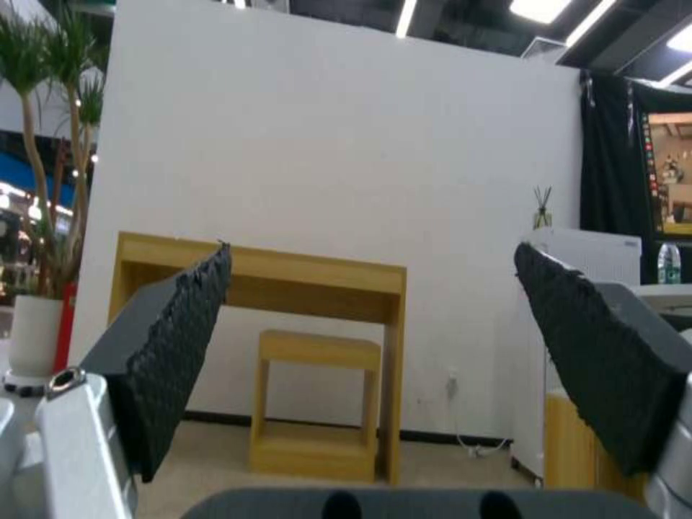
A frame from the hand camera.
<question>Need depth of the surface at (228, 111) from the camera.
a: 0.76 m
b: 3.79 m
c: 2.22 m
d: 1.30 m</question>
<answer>c</answer>
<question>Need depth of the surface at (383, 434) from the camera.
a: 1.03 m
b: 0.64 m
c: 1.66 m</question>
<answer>c</answer>
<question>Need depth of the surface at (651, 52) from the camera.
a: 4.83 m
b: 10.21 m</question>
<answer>a</answer>
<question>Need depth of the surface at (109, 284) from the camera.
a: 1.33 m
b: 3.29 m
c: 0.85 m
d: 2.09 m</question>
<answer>d</answer>
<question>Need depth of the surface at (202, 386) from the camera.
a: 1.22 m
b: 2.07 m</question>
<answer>b</answer>
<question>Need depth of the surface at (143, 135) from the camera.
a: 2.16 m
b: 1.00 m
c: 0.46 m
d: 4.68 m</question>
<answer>a</answer>
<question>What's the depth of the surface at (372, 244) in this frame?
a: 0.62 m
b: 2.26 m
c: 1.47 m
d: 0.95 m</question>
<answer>b</answer>
